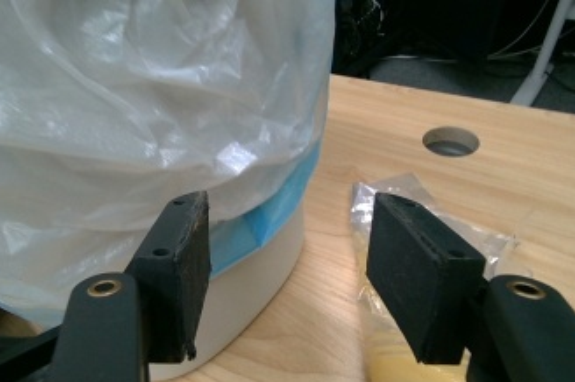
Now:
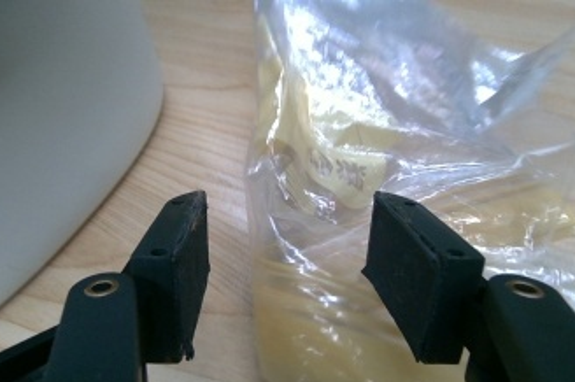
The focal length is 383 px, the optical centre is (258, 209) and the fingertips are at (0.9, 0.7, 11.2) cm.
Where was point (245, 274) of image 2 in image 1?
[358, 352]
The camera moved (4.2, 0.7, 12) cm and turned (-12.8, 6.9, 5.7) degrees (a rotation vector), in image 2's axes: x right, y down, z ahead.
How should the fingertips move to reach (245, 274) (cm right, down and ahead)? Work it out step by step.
In image 1: (358, 352)
Lens distortion: small
Without the rotation = (358, 352) rotated by (12.8, -6.9, -5.7) degrees = (315, 251)
Disparity in x = 315 - 245 = 70 px
Pixels from centre = 315 - 258 = 57 px
Depth = (focal length · move right - pixels from centre · move ahead) / disparity = (383 · 4.2 - 57 · 12) / 70 = (1608.6 - 684) / 70 = 924.6 / 70 = 13.2 cm
Right of the camera = (x - centre x) · depth / focal length = (245 - 258) · 13.2 / 383 = -0.4 cm
Down from the camera = (y - centre y) · depth / focal length = (274 - 209) · 13.2 / 383 = 2.2 cm
From the fingertips = (right, down, depth) - fingertips = (-0.4, 2.2, 13.2) - (0.9, 0.7, 11.2) = (-1.3, 1.5, 2.0) cm
Between the fingers? no
